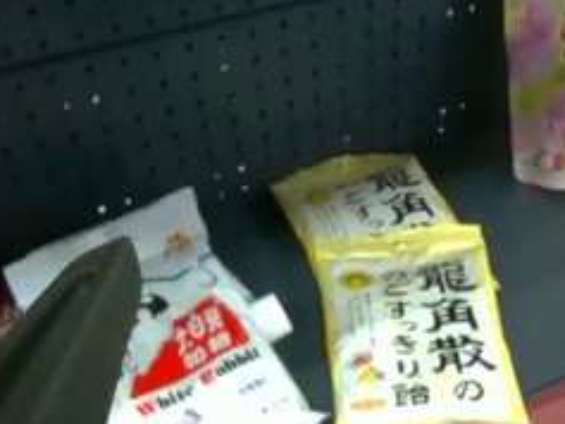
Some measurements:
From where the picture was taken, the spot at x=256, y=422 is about 50.2 centimetres away.
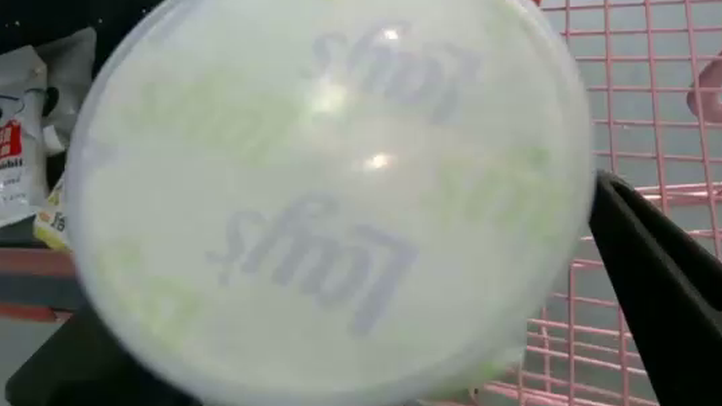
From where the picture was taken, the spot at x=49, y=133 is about 53.3 centimetres away.
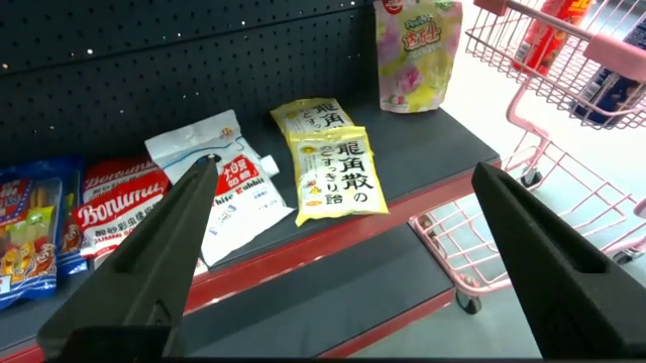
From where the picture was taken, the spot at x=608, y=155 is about 141.6 centimetres away.
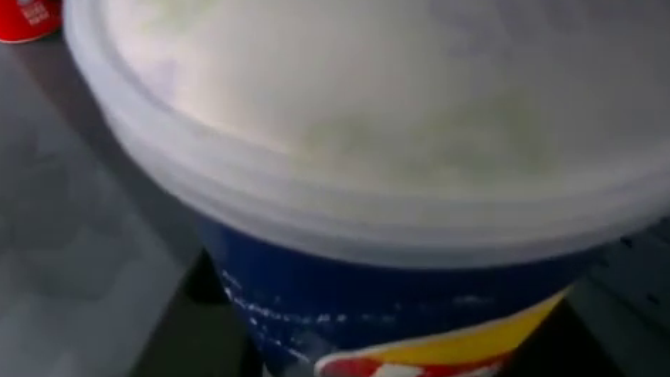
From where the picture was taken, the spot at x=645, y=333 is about 22.6 centimetres away.
